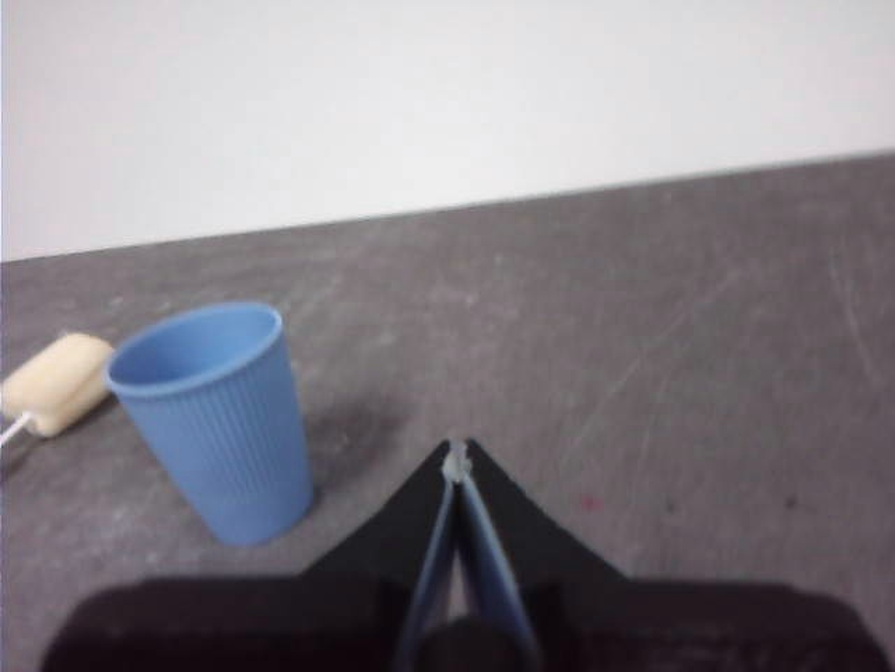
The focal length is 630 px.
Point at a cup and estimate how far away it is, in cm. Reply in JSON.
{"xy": [217, 422], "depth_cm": 27.7}
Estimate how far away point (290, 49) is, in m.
0.71
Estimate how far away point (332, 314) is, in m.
0.56
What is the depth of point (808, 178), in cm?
64.5
